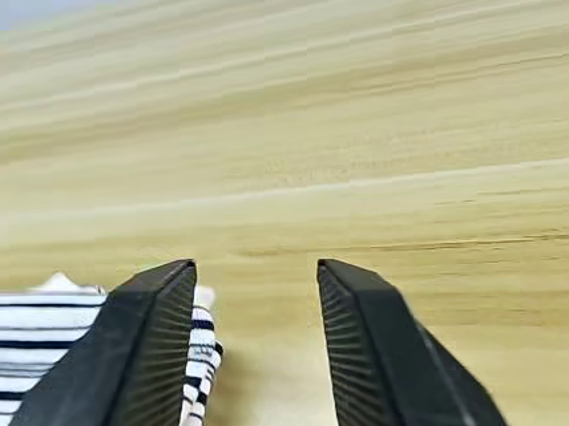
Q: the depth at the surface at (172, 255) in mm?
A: 183 mm
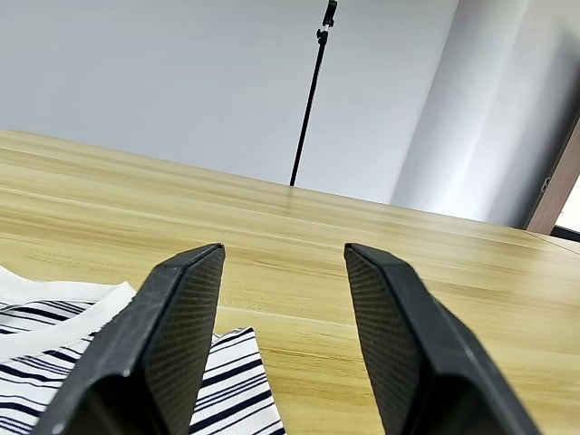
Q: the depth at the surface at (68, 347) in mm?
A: 168 mm
